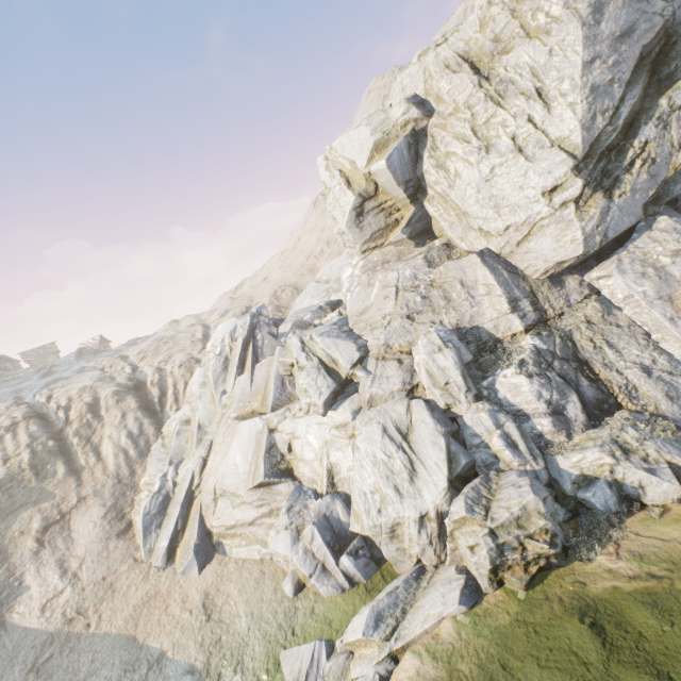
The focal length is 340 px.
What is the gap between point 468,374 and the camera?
16.1m

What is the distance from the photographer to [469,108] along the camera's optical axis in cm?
1797

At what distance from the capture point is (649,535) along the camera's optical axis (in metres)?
10.2

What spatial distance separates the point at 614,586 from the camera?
938 centimetres

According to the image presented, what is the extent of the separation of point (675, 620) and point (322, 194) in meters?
29.3

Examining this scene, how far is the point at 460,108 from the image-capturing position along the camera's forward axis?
18500mm

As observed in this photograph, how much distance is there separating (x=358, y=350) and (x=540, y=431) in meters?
9.53

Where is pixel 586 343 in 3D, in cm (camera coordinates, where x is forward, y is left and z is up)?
(1574, -1139, -12)

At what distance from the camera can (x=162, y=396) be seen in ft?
104

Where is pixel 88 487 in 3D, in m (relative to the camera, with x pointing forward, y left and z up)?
(23.56, 17.41, -10.20)

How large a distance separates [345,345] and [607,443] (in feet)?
40.8

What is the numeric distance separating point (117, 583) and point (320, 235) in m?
50.8

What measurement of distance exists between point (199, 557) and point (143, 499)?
6785mm

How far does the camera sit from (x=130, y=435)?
27.0 metres

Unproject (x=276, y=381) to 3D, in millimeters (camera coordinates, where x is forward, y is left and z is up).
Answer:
(21828, 4127, -2626)

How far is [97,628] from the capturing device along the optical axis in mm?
15539

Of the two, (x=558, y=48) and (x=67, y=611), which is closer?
(x=558, y=48)

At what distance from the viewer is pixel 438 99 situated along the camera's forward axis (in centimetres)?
1962

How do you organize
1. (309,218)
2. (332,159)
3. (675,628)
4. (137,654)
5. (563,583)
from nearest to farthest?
(675,628) → (563,583) → (137,654) → (332,159) → (309,218)

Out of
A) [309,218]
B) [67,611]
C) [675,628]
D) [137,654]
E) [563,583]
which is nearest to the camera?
[675,628]

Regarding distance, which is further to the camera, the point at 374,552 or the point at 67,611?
the point at 67,611

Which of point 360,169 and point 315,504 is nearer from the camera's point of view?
point 315,504

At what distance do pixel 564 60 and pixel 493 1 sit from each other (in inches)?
212
